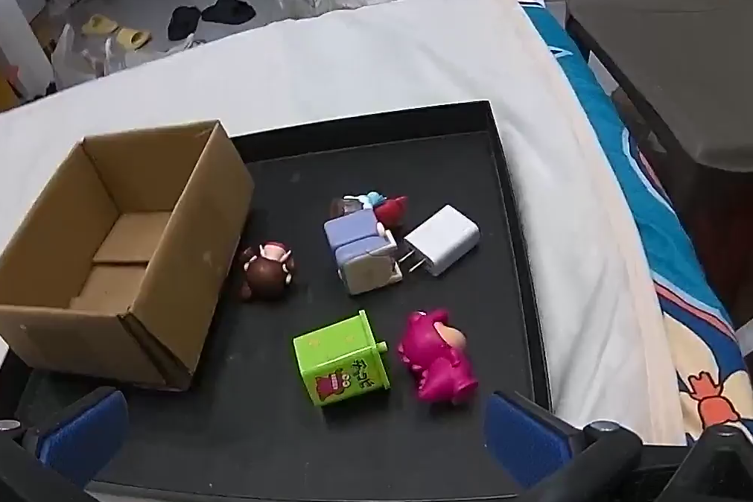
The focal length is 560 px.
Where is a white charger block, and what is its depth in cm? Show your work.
Position in the image: (447, 235)
Opposite edges: (428, 218), (459, 258)
Apparent size = sqrt((459 - 428)**2 + (258 - 218)**2) = 51 px
True size ~ 4.0 cm
Distance from the camera = focal length * true size / apparent size = 560 * 4.0 / 51 = 43.9 cm
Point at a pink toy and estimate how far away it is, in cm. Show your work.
Position in the image: (430, 346)
Opposite edges: (408, 365), (464, 349)
Apparent size = sqrt((464 - 408)**2 + (365 - 349)**2) = 58 px
True size ~ 3.8 cm
Distance from the camera = focal length * true size / apparent size = 560 * 3.8 / 58 = 36.7 cm
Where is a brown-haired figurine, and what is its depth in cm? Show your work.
Position in the image: (269, 266)
Opposite edges: (267, 242), (267, 299)
Apparent size = 299 - 242 = 57 px
True size ~ 4.6 cm
Distance from the camera = focal length * true size / apparent size = 560 * 4.6 / 57 = 45.2 cm
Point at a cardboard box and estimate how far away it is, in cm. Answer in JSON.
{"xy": [108, 279], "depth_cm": 49.5}
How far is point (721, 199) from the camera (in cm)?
45.8
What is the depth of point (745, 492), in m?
0.061
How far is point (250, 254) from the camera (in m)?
0.439
